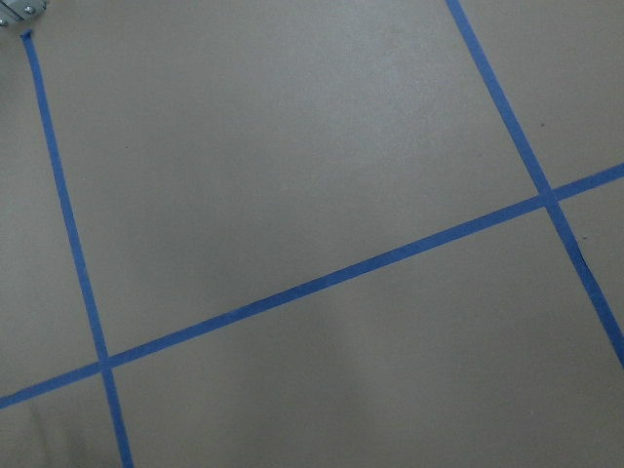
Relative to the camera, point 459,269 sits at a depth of 35.5cm.
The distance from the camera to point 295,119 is 40.3cm.
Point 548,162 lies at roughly 35.7cm from the camera.
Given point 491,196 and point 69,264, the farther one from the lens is point 69,264.
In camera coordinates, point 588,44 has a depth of 36.8cm.
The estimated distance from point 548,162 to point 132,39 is 40.4cm.
